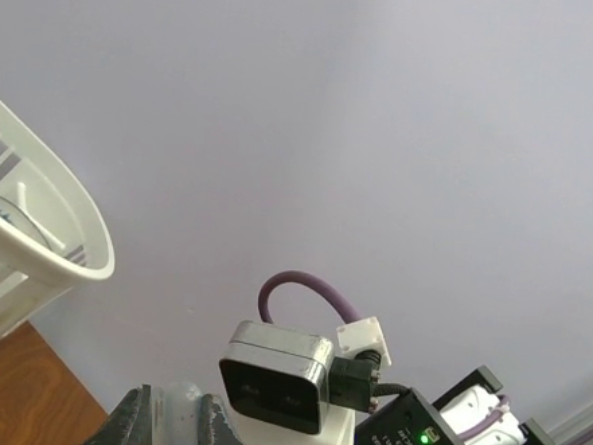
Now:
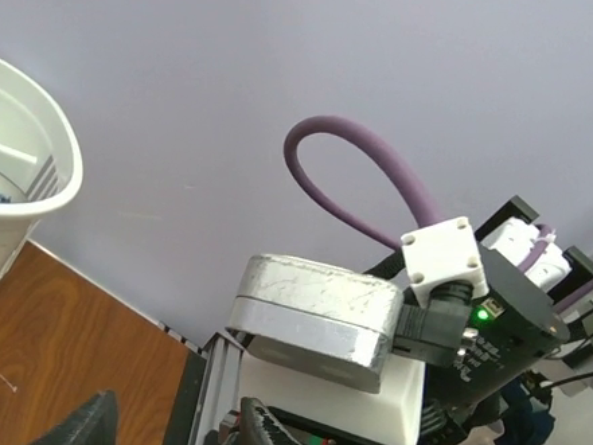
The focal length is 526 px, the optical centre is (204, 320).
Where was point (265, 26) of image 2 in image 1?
[290, 198]
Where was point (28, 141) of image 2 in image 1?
[62, 230]
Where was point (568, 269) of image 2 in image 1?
[522, 440]
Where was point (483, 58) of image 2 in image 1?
[451, 268]
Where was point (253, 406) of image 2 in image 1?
on the gripper
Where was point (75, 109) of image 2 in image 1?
[109, 217]
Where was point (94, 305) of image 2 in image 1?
[73, 393]
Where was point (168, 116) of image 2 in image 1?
[190, 245]
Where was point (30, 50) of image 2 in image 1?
[87, 160]
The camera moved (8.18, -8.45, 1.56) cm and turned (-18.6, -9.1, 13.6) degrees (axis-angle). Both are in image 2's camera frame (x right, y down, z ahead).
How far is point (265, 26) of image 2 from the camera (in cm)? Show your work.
In image 1: (290, 198)
Lens distortion: small
With the camera's turn undone = (290, 198) rotated by (18.6, 9.1, -13.6) degrees = (338, -45)
Shift in x = 338 - 265 = 73 px
Pixels from centre = 338 - 204 = 134 px
Depth = (focal length · move right - pixels from centre · move ahead) / shift = (526 · 8.18 - 134 · 1.56) / 73 = (4302.68 - 209.04) / 73 = 4093.64 / 73 = 56.1 cm
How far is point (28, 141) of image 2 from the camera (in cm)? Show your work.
In image 1: (62, 230)
Lens distortion: small
With the camera's turn undone = (62, 230) rotated by (18.6, 9.1, -13.6) degrees = (99, 76)
Shift in x = 99 - 28 = 71 px
Pixels from centre = 99 - 204 = -105 px
Depth = (focal length · move right - pixels from centre · move ahead) / shift = (526 · 8.18 - (-105) · 1.56) / 71 = (4302.68 - (-163.8)) / 71 = 4466.48 / 71 = 62.9 cm
